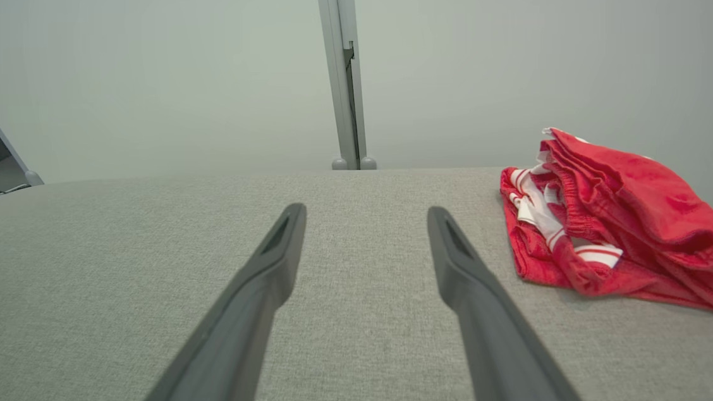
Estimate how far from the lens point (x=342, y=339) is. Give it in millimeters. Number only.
227
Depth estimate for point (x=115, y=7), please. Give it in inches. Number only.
25.4
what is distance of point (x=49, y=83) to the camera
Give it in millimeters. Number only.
761
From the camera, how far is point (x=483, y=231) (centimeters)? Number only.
30.9
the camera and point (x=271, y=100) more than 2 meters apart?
nope
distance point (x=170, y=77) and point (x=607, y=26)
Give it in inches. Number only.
35.9
